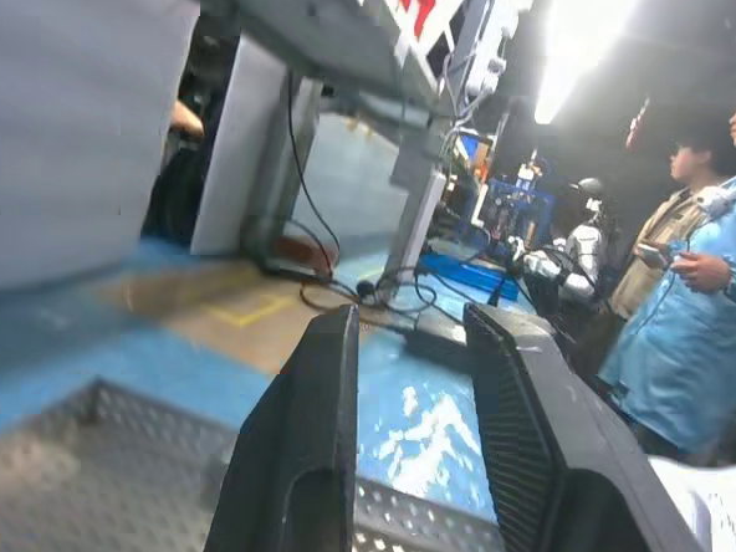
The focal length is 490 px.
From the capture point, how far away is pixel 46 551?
0.824ft

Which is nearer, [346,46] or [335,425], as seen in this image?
[335,425]

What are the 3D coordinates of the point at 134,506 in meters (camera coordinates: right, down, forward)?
(-0.146, 0.145, 0.298)

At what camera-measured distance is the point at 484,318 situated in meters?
0.089

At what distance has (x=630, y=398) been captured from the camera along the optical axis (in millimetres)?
1038

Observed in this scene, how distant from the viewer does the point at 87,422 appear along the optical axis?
1.158 feet

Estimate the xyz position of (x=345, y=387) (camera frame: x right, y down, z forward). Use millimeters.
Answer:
(-3, 16, 70)

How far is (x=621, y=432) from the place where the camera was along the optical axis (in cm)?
6.2

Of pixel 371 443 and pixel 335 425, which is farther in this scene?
pixel 371 443

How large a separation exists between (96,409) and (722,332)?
1101mm

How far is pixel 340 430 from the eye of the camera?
0.062 m

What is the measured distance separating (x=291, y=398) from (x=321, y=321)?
2.1 cm

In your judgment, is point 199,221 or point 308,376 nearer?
point 308,376

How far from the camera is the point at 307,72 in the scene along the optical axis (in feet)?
2.817

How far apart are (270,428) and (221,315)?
2.028ft

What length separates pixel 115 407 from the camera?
0.362 meters

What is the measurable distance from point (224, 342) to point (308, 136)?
604 mm
